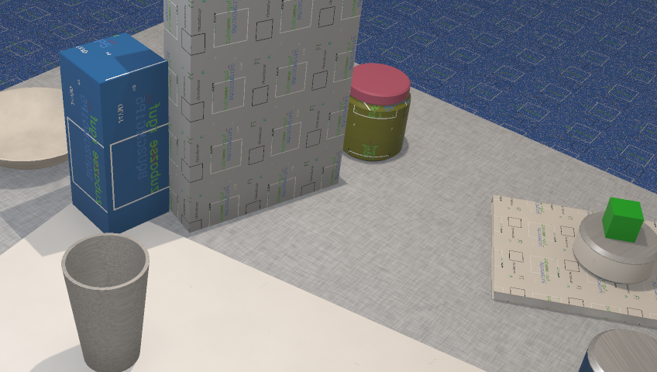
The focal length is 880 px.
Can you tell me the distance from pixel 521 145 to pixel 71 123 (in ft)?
1.843

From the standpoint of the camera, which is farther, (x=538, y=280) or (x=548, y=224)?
(x=548, y=224)

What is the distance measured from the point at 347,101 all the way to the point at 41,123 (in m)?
0.373

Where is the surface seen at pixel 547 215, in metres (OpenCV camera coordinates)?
(0.246, 0.033, 0.983)

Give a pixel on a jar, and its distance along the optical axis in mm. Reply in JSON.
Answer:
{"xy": [376, 112], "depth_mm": 1007}

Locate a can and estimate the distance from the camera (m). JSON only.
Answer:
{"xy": [615, 253], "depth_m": 0.885}

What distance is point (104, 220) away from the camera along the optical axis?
88.2 cm

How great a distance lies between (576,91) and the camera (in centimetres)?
281.9

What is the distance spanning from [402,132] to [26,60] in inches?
74.53

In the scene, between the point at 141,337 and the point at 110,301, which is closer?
the point at 110,301

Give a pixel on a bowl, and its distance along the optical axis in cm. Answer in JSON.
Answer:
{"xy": [32, 129], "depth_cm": 103.1}

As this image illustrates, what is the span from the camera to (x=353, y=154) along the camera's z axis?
1048 millimetres

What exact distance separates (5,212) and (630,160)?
6.585 feet

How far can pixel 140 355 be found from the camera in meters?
0.772

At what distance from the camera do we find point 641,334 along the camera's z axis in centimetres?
69.8

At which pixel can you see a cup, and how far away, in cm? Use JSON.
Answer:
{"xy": [109, 307], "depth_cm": 69.4}

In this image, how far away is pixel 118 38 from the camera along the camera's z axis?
2.798 feet

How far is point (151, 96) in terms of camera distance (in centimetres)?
83.5

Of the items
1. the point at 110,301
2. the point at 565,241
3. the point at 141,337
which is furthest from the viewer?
the point at 565,241

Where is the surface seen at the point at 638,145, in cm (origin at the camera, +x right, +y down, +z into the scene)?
(91.5, -12.0, 258.8)

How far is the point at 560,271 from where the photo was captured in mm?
907
